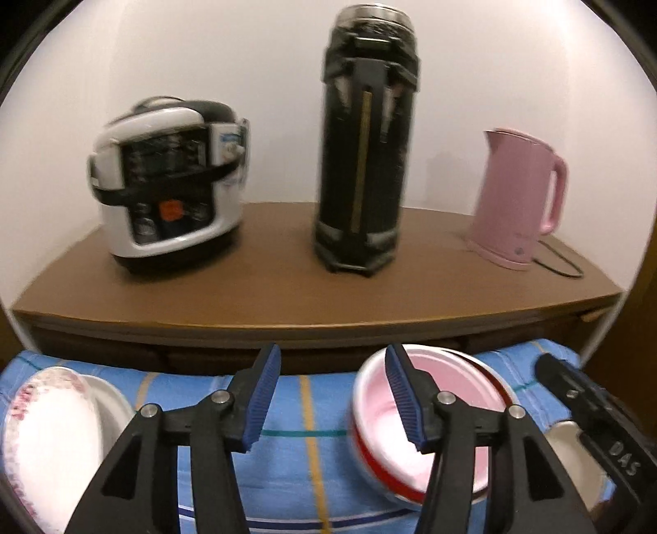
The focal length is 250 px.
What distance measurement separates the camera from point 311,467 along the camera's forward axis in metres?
0.149

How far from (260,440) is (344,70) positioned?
336 mm

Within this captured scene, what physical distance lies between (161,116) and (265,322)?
0.233m

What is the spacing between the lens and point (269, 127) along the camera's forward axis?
453 millimetres

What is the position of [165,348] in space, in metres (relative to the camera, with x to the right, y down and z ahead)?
(-0.174, 0.069, 0.217)

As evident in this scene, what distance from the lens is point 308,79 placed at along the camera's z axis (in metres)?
0.403

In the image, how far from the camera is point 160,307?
21.6 cm

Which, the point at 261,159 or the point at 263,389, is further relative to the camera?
the point at 261,159

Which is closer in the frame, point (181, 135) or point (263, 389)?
point (263, 389)

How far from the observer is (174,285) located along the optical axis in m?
0.250

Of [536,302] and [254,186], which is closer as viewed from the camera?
[536,302]

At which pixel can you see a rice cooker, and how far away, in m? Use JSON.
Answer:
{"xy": [164, 193], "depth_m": 0.207}

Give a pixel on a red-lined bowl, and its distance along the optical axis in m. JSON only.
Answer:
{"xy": [394, 481], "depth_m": 0.095}

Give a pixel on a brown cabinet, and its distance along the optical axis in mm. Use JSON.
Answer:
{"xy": [288, 288], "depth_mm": 263}

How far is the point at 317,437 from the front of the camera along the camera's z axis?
0.171 meters

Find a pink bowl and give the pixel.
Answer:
(374, 408)

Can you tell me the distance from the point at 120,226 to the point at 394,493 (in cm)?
33.6

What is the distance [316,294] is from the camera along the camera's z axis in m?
0.257

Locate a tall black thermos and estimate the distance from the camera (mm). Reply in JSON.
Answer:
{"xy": [366, 144], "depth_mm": 204}

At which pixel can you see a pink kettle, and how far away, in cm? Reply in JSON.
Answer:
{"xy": [518, 197], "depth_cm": 30.5}

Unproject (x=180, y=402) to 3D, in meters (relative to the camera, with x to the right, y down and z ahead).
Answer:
(-0.133, 0.107, 0.177)

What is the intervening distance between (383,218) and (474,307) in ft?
0.479

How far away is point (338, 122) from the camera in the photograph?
0.221 m
